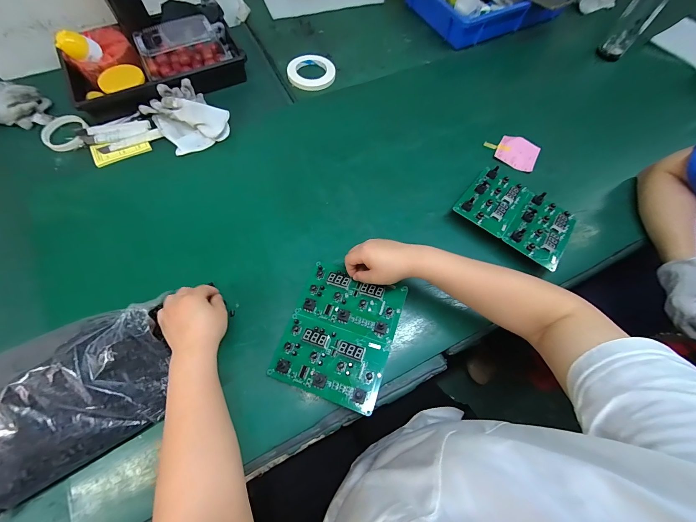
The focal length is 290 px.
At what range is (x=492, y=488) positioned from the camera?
233 millimetres

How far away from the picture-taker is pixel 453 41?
2.680ft

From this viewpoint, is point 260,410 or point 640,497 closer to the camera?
point 640,497

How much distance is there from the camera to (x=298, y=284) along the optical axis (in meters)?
0.51

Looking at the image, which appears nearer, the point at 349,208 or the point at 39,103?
the point at 349,208

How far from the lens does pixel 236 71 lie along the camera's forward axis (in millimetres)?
689

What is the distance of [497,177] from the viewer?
0.61 metres

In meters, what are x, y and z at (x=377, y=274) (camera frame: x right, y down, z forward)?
(0.044, 0.020, 0.440)

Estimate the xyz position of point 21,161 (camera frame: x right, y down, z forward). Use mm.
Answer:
(-679, -207, 611)

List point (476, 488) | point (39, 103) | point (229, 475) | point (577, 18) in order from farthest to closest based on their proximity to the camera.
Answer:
point (577, 18) → point (39, 103) → point (229, 475) → point (476, 488)

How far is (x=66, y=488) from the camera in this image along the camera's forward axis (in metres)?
0.39

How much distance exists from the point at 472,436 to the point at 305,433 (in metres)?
0.24

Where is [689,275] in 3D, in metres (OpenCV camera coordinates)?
(0.563, 0.024, 0.485)

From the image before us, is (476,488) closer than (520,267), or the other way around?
(476,488)

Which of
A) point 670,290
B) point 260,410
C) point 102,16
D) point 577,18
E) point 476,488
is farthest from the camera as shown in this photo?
point 577,18

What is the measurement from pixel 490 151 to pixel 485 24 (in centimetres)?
39.9

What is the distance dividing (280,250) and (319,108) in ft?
1.26

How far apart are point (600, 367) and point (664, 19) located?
55.74 inches

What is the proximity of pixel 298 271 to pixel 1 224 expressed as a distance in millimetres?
565

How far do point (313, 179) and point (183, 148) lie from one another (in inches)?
11.21

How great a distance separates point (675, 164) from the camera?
558 millimetres

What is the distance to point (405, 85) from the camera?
2.468 feet

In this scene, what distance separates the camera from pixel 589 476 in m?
0.21
